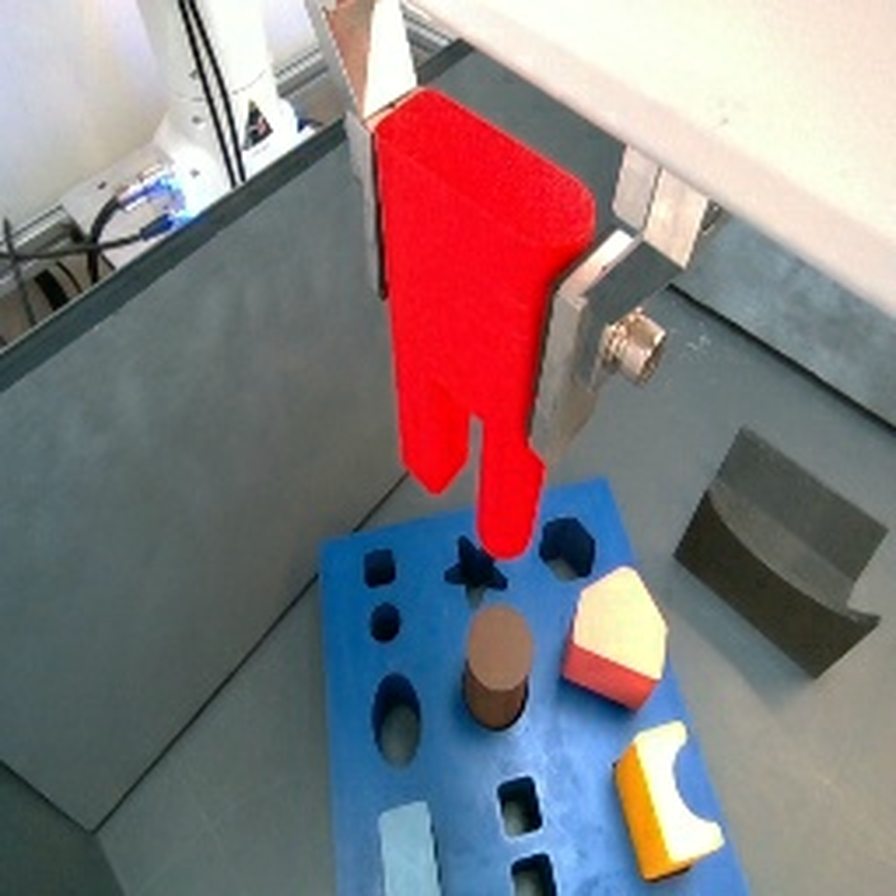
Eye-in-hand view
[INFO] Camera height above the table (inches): 16.1
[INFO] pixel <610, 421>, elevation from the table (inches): 0.0
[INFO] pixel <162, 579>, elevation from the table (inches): 2.4
